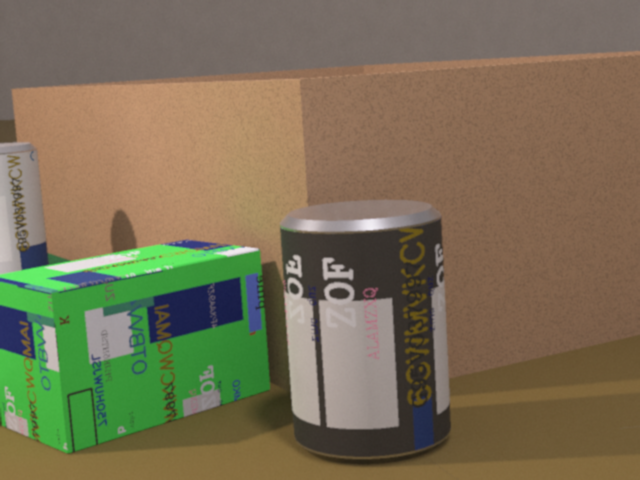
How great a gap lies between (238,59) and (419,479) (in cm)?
395.1

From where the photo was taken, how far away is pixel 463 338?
0.62m

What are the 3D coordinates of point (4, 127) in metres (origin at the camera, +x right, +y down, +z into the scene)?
(-1.213, -0.433, 4.282)

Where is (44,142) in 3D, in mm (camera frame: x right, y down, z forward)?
(-246, -87, 995)

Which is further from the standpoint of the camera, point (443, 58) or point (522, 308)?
point (443, 58)

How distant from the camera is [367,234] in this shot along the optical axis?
1.559ft

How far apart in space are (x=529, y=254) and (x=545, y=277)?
0.061 feet

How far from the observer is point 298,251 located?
1.608ft

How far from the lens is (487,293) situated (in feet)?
2.05

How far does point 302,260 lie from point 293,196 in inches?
3.68

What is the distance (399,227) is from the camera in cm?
47.8

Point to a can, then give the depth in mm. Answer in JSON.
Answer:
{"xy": [366, 329], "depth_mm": 482}

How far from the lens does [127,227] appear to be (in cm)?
82.1

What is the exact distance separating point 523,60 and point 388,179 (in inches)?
18.27

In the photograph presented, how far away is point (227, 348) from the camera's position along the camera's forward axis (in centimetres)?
59.4

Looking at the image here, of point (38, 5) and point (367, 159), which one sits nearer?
point (367, 159)

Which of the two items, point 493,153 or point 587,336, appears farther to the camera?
point 587,336

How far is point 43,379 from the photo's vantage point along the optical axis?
540 mm
